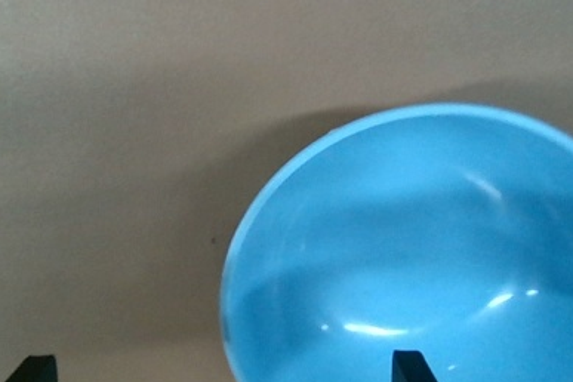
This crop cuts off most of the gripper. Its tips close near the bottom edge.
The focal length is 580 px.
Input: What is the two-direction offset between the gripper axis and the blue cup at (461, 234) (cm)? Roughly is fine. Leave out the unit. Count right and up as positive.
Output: [9, 2]
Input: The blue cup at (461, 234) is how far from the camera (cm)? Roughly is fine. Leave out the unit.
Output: 22
